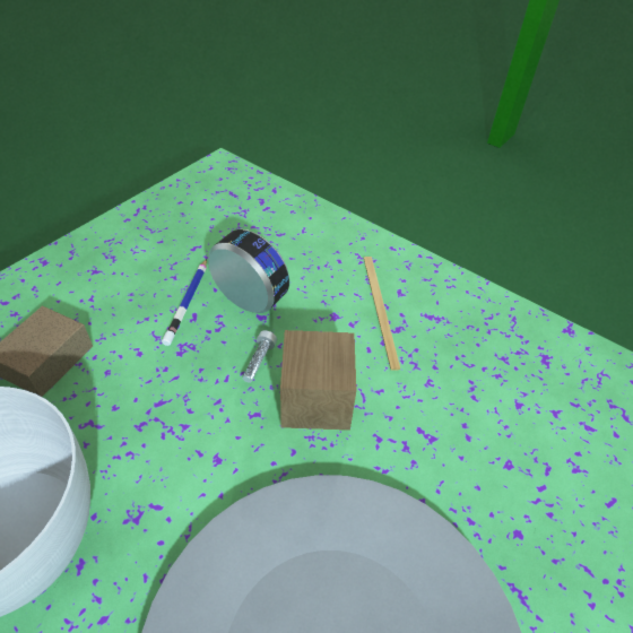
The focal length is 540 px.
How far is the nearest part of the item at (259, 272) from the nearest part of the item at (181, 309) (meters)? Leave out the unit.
0.03
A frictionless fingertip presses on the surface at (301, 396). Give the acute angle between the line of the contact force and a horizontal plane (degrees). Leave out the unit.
0
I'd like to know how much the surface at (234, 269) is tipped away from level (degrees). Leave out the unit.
90
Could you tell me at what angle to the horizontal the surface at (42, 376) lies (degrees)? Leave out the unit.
90
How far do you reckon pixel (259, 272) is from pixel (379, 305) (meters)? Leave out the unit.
0.14
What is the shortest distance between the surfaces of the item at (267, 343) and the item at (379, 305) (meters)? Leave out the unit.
0.11
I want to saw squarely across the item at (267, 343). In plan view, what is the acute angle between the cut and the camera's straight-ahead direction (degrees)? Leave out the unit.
72
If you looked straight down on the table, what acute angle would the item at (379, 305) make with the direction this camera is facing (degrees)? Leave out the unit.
8
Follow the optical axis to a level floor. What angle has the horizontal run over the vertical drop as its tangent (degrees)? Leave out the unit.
42
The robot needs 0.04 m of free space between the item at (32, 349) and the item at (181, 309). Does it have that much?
Yes
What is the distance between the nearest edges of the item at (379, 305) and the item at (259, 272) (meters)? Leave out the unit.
0.10
